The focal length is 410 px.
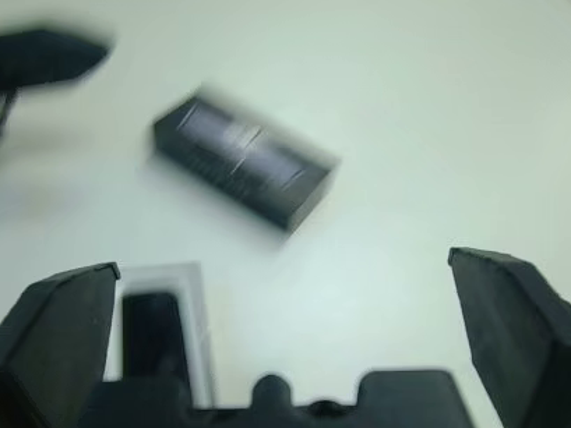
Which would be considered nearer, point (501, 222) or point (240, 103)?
point (501, 222)

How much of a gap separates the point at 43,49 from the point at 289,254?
16.7 cm

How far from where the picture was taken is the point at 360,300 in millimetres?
249

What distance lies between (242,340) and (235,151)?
0.125m

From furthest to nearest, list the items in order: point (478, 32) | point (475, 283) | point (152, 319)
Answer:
1. point (478, 32)
2. point (152, 319)
3. point (475, 283)

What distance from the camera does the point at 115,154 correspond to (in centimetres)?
29.3

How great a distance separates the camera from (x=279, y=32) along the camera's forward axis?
1.439 feet

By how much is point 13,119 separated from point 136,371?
0.217 metres

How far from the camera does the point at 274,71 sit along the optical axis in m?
0.394

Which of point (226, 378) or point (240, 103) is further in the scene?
point (240, 103)

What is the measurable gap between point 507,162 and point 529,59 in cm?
19.9

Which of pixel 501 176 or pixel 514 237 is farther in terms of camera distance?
pixel 501 176

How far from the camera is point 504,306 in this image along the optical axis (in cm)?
8.8

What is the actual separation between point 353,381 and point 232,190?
136 millimetres

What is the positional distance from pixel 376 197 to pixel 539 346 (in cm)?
24.0

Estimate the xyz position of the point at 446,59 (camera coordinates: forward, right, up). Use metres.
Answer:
(0.461, 0.166, 0.158)

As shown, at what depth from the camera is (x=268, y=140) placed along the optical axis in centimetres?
29.2

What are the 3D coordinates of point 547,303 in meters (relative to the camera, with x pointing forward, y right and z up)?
(0.079, 0.051, -0.017)

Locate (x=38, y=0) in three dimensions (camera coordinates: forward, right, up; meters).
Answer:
(0.398, -0.220, 0.188)

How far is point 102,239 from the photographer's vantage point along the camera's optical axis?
24.6cm

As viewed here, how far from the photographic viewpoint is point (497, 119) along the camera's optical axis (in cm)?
40.6

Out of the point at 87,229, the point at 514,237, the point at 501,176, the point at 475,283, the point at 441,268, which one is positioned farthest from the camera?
the point at 501,176

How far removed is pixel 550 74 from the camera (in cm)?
48.1
